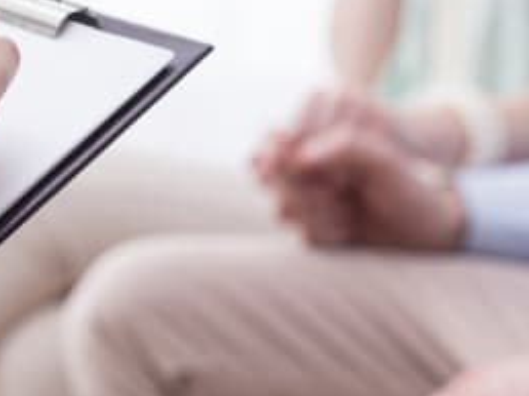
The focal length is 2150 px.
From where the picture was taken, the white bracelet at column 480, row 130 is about 191.0cm away.
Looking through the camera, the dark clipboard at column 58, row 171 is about 125.4cm away.
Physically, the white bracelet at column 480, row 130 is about 6.2cm in length.
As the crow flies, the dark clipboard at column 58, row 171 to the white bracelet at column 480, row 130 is 73.4cm.
